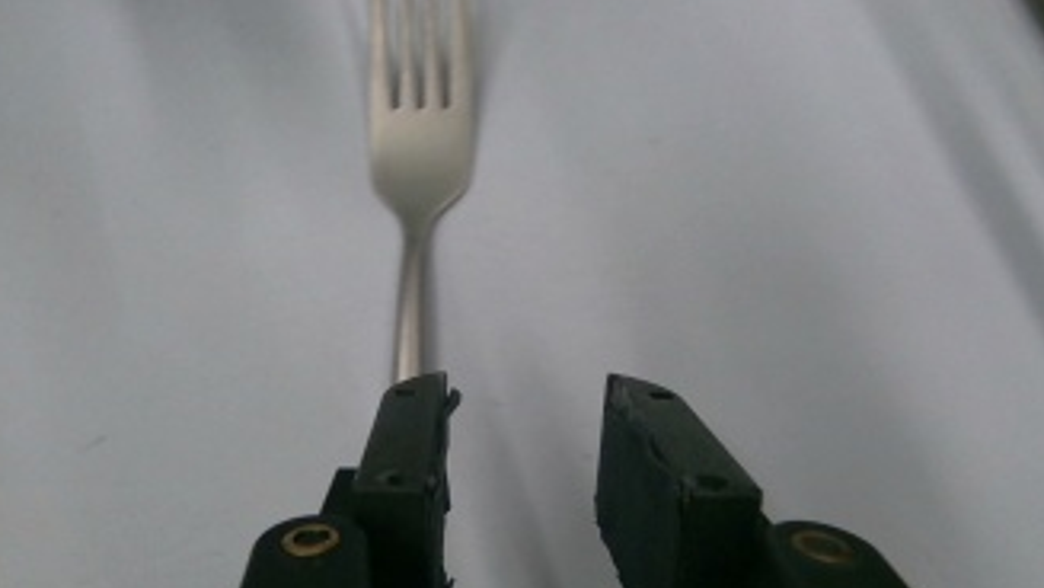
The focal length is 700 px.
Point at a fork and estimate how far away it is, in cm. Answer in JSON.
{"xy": [419, 113], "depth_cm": 16.0}
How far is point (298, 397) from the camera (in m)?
0.152
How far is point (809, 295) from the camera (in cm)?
15.0
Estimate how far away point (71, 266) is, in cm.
16.1
